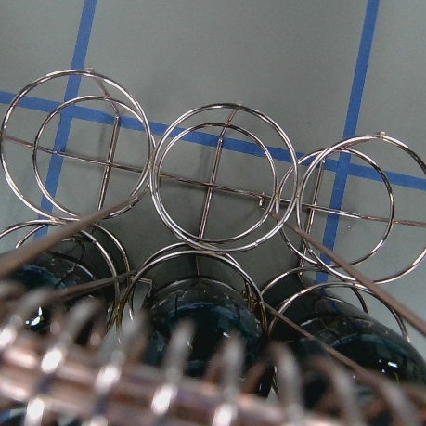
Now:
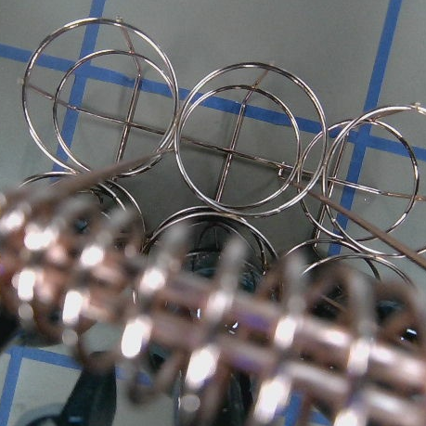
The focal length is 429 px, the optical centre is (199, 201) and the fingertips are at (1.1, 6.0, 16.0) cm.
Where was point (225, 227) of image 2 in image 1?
[208, 259]
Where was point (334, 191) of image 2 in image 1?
[316, 218]
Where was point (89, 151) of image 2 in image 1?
[72, 194]
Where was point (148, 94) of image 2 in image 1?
[130, 131]
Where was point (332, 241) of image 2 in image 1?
[316, 269]
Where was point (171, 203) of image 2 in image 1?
[156, 238]
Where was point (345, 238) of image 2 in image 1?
[326, 268]
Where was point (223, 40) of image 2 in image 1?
[199, 77]
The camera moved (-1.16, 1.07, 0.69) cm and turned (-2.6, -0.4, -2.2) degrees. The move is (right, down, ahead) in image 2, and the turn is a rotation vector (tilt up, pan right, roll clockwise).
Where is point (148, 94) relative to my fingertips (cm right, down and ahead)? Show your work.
In image 1: (130, 131)
Lens distortion: small, but the shift is too small to rely on once the turn is undone
Estimated depth ≈ 34.5 cm
Right of the camera = (x - centre x) · depth / focal length = (148 - 199) · 34.5 / 429 = -4.1 cm
Down from the camera = (y - centre y) · depth / focal length = (94 - 201) · 34.5 / 429 = -8.6 cm
Offset = (right, down, depth) - fingertips = (-4.1, -8.6, 34.5) - (1.1, 6.0, 16.0) = (-5.2, -14.6, 18.5) cm
Would the fingertips close on that exact spot? no
